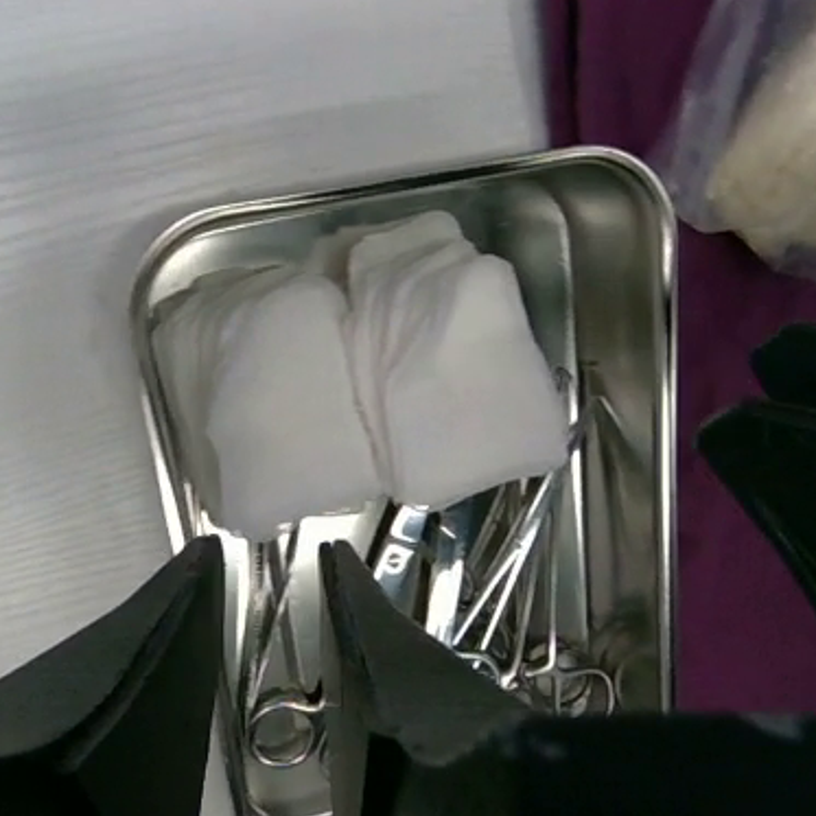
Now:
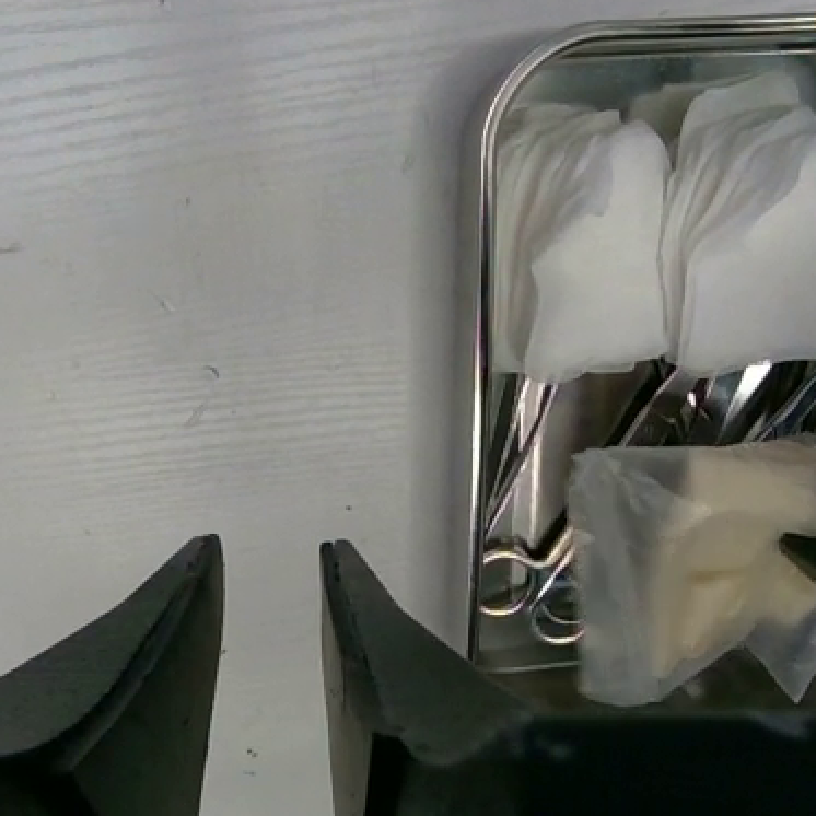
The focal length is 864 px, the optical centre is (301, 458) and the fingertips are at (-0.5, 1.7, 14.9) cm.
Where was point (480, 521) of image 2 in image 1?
[243, 684]
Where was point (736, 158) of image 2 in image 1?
[398, 292]
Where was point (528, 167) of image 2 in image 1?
[198, 332]
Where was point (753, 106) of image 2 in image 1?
[414, 244]
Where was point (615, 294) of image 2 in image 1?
[313, 437]
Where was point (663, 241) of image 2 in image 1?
[356, 381]
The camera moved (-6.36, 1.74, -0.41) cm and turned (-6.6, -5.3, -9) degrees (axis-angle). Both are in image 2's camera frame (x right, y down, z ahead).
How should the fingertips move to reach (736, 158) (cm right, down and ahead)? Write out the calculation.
Match in image 1: (398, 292)
Lens distortion: small
Without the rotation = (398, 292) rotated by (6.6, 5.3, 9) degrees = (518, 207)
Parallax in x = 518 - 736 = -218 px
Pixels from centre = 518 - 301 = 217 px
Depth = (focal length × move right - pixels from centre × move ahead) / parallax = (864 × (-6.36) - 217 × (-0.41)) / (-218) = (-5495.04 - (-88.97)) / (-218) = -5406.07 / (-218) = 24.8 cm
Right of the camera = (x - centre x) × depth / focal length = (736 - 301) × 24.8 / 864 = 12.5 cm
Down from the camera = (y - centre y) × depth / focal length = (158 - 458) × 24.8 / 864 = -8.6 cm
From the fingertips = (right, down, depth) - fingertips = (12.5, -8.6, 24.8) - (-0.5, 1.7, 14.9) = (13.0, -10.3, 9.9) cm
If I closed now, would that point be between the fingertips? no
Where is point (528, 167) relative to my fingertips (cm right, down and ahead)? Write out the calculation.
Match in image 1: (198, 332)
Lens distortion: small
Without the rotation = (198, 332) rotated by (6.6, 5.3, 9) degrees = (306, 221)
Parallax in x = 306 - 528 = -222 px
Pixels from centre = 306 - 301 = 5 px
Depth = (focal length × move right - pixels from centre × move ahead) / parallax = (864 × (-6.36) - 5 × (-0.41)) / (-222) = (-5495.04 - (-2.05)) / (-222) = -5492.99 / (-222) = 24.7 cm
Right of the camera = (x - centre x) × depth / focal length = (528 - 301) × 24.7 / 864 = 6.5 cm
Down from the camera = (y - centre y) × depth / focal length = (167 - 458) × 24.7 / 864 = -8.3 cm
From the fingertips = (right, down, depth) - fingertips = (6.5, -8.3, 24.7) - (-0.5, 1.7, 14.9) = (7.0, -10.0, 9.8) cm
If I closed now, would that point be between the fingertips? no
